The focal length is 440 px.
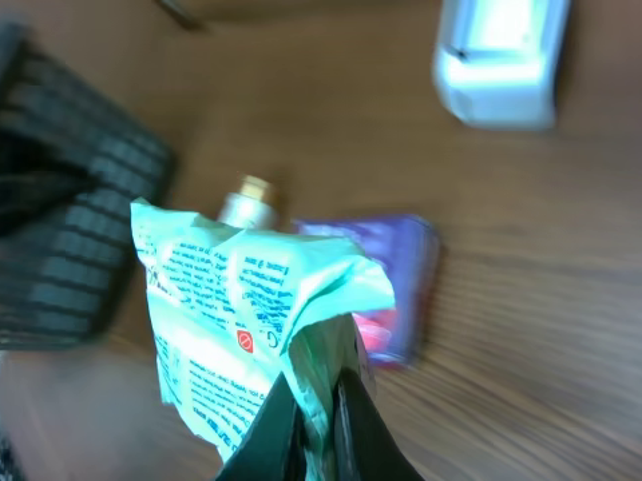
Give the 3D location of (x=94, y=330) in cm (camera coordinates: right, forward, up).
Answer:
(-34.0, 64.6, -13.6)

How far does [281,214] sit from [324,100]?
160mm

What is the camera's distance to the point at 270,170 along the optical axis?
22.43 inches

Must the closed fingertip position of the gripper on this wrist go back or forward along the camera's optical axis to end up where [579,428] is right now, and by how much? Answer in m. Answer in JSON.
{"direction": "forward", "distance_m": 0.194}

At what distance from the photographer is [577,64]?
38.0 centimetres

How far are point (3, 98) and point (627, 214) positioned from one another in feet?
2.020

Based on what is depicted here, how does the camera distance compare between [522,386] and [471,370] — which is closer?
[522,386]

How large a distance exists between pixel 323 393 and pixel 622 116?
37.6 centimetres

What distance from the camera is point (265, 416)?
7.2cm

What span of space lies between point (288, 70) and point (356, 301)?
605 millimetres

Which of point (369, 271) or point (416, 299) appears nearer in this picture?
point (369, 271)

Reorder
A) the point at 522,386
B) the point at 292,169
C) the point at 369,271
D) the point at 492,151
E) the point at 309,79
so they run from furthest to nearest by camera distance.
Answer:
the point at 309,79
the point at 292,169
the point at 492,151
the point at 522,386
the point at 369,271

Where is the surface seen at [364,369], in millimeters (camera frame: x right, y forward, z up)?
(11, 106, -32)

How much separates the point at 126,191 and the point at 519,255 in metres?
0.525

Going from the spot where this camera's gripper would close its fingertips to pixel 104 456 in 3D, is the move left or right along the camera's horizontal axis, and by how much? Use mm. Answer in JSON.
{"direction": "left", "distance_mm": 280}

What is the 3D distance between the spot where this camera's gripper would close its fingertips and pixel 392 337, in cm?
24.5

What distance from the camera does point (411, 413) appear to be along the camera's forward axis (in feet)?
1.167

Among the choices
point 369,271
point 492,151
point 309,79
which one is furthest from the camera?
point 309,79

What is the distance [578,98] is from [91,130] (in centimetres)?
55.9

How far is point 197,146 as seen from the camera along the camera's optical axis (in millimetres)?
698

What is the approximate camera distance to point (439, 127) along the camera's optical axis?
0.440 m

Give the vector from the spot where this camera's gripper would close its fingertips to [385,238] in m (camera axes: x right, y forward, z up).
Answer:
(0.055, 0.268, 0.036)

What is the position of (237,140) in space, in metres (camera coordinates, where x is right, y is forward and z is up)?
(-0.123, 0.637, 0.147)

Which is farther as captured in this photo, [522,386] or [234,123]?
[234,123]

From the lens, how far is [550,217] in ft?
1.140

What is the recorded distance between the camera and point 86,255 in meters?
0.601

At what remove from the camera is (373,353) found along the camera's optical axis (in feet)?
1.095
